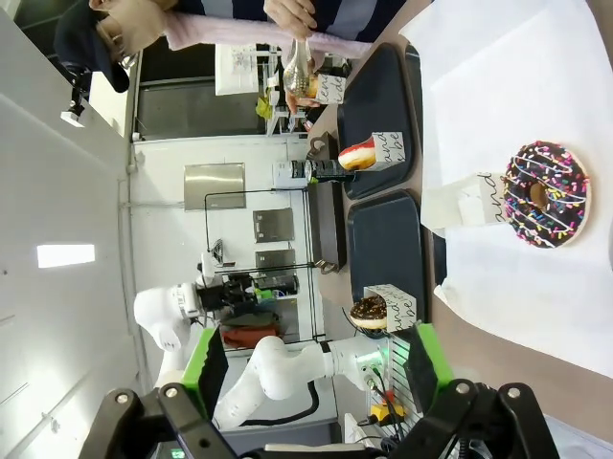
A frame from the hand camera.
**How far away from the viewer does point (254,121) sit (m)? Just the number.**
3.660

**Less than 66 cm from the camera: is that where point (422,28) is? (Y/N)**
Y

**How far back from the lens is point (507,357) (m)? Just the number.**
0.327

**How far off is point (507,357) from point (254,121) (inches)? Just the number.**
145.7

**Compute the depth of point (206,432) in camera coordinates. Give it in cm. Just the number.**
7.7

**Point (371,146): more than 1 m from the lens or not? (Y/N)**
N

